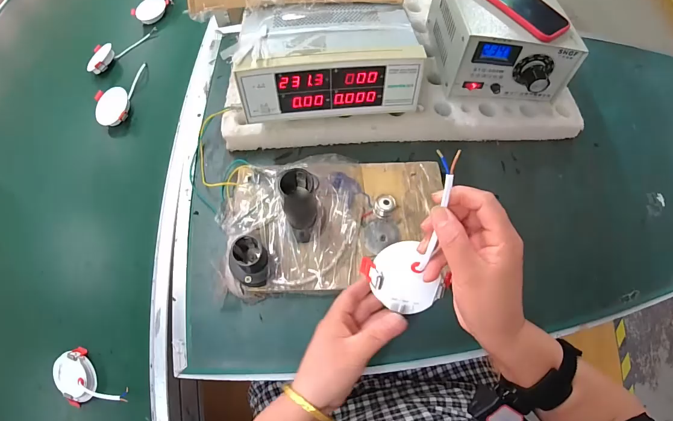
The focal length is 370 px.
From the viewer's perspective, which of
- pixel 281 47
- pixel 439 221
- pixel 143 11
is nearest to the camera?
pixel 439 221

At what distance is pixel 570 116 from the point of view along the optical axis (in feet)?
1.608

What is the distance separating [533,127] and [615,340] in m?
1.113

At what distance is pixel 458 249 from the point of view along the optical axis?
10.48 inches

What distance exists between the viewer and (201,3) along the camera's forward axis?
418mm

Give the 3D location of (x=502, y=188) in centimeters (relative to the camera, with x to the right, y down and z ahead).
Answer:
(23.2, -2.9, 48.1)

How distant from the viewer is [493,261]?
258 mm

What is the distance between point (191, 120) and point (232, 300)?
0.958ft

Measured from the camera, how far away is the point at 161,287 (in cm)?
44.9

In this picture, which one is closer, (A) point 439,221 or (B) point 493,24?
(A) point 439,221

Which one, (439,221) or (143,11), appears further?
(143,11)

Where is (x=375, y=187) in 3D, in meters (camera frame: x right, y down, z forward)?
(0.050, -0.029, 0.470)

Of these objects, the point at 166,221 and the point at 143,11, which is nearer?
the point at 166,221

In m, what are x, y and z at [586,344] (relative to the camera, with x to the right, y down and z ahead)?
(0.892, 0.509, 1.059)

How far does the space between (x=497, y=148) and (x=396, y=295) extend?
30.5 cm

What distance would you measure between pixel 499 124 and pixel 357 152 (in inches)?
8.43

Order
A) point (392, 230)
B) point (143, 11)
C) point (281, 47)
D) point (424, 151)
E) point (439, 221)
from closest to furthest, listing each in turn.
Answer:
point (439, 221)
point (281, 47)
point (392, 230)
point (424, 151)
point (143, 11)

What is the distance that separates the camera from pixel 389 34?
39.3 centimetres

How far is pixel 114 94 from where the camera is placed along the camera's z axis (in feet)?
1.850

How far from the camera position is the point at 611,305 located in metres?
0.406

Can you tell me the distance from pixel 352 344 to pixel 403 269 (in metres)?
0.085

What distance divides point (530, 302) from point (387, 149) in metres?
0.285

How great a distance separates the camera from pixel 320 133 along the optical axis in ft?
1.595
